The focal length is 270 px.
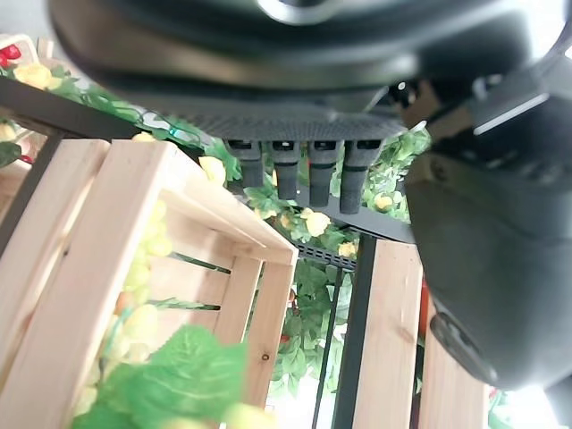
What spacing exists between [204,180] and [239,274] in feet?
1.01

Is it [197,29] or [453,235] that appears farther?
[453,235]

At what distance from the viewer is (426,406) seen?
27.5cm

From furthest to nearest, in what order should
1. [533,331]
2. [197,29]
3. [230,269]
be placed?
1. [230,269]
2. [533,331]
3. [197,29]

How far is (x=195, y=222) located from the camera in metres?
0.42

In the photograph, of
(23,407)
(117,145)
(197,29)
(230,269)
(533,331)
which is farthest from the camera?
(230,269)

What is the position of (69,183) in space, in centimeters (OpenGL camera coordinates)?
(-17.6, 3.1, -20.6)

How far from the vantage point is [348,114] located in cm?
6.5

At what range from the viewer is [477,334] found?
0.251ft

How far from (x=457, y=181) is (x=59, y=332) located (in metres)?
0.22

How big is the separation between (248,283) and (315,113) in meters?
0.49

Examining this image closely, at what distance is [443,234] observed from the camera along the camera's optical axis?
7.2cm

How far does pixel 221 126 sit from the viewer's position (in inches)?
2.77

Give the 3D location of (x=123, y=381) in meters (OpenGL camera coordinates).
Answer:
(-0.088, -0.078, -0.135)

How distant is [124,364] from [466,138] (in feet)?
0.61

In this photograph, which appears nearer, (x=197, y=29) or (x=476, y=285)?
(x=197, y=29)

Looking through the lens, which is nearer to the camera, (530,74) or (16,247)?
(530,74)

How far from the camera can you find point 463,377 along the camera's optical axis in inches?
10.84

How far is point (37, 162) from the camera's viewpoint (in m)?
0.23

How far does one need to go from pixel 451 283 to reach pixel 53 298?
8.79 inches

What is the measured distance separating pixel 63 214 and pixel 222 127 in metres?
0.20

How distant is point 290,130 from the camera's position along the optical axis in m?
0.07

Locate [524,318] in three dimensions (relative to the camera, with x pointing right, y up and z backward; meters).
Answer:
(0.052, -0.022, -0.063)
